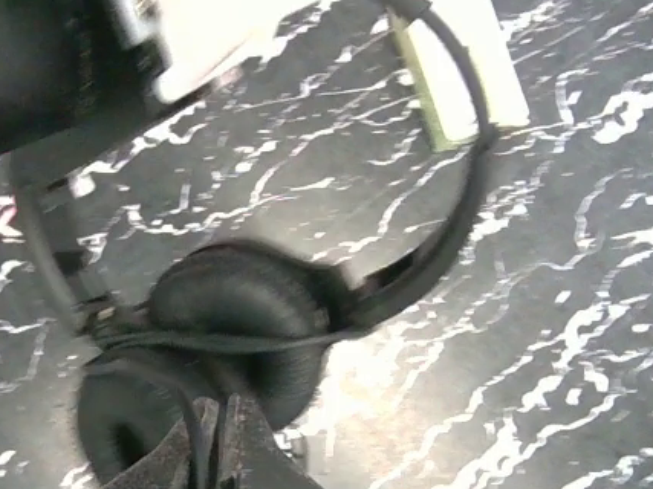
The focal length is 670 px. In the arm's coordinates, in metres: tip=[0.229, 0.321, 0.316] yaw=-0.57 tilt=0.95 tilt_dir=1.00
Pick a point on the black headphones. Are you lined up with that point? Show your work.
Black headphones: pixel (237, 324)
Spot straight below the gripper: (236, 393)
Error right in the image ≈ 0.003 m
Error up in the image ≈ 0.025 m
Image right, in the arm's axes = (cos(yaw), sin(yaw)) = (cos(-0.57), sin(-0.57)) = (0.842, -0.540)
Image up, in the arm's axes = (-sin(yaw), cos(yaw)) = (0.540, 0.842)
Move = error right · image right + error up · image up = 0.003 · (0.842, -0.540) + 0.025 · (0.540, 0.842) = (0.016, 0.019) m
Target = tip + move = (0.229, 0.321) + (0.016, 0.019) = (0.245, 0.340) m
Length of the move = √(0.016² + 0.019²) = 0.025 m
Lined up (within 0.02 m)? 0.025 ≥ 0.02, so no
